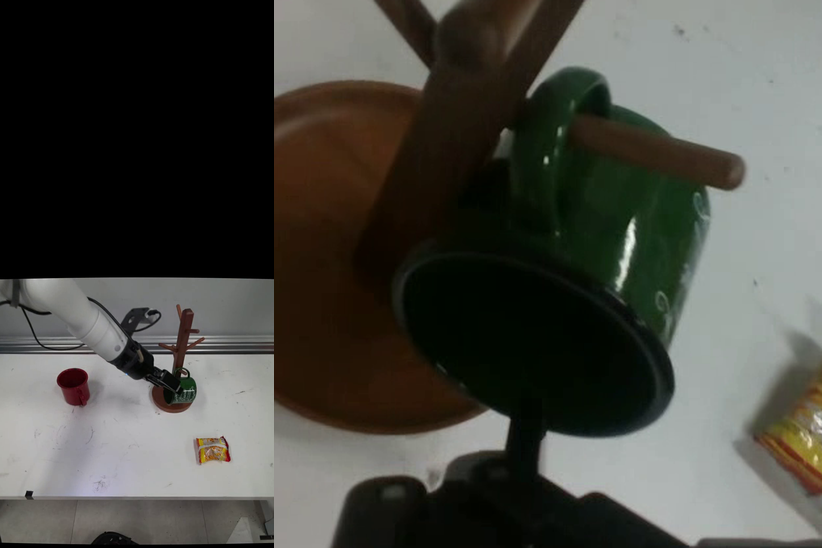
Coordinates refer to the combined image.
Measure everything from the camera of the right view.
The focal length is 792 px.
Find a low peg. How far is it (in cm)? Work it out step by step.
Location: (670, 155)
Opposite edges: (571, 128), (744, 175)
Size in pixels = √((744 − 571)² + (175 − 128)²) = 179 px
True size ≈ 4.6 cm
Depth = focal length × true size ÷ size in pixels = 792 × 4.6 ÷ 179 = 20.4 cm
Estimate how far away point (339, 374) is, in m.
0.299
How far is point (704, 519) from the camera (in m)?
0.355
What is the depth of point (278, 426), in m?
0.295
